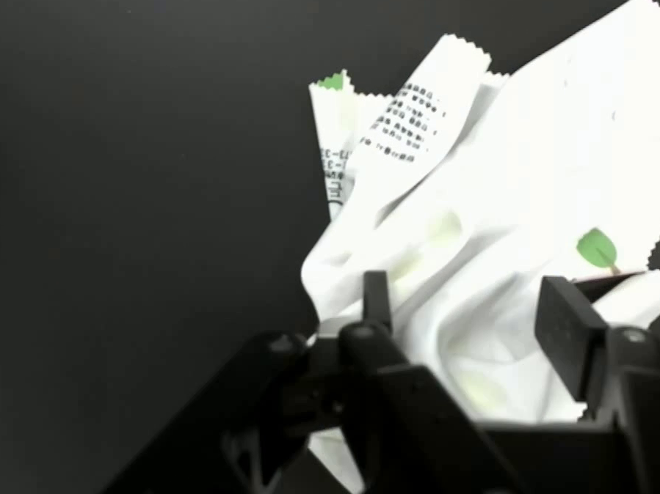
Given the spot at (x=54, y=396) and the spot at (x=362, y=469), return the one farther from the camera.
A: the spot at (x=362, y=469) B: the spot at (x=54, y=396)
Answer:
B
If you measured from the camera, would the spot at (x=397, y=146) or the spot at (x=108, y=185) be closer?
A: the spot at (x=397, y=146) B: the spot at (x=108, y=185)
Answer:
A
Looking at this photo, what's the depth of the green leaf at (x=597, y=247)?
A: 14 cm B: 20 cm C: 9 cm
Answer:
B
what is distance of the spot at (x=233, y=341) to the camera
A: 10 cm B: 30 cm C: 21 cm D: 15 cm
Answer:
C
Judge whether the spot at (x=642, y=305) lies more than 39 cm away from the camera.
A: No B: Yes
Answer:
A
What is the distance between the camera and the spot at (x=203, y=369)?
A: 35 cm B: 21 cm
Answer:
B
